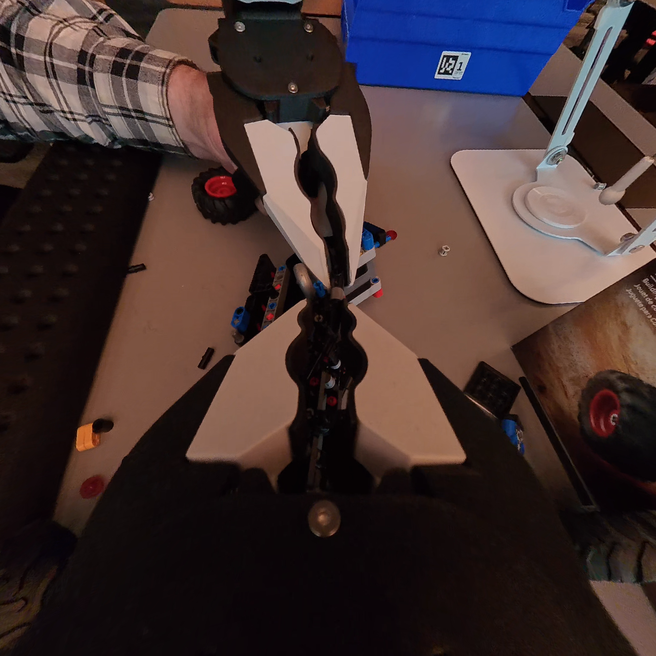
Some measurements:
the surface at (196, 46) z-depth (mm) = 429
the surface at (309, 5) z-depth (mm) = 515
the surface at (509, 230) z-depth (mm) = 282
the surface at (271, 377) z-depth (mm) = 85
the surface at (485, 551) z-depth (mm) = 46
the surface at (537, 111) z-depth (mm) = 411
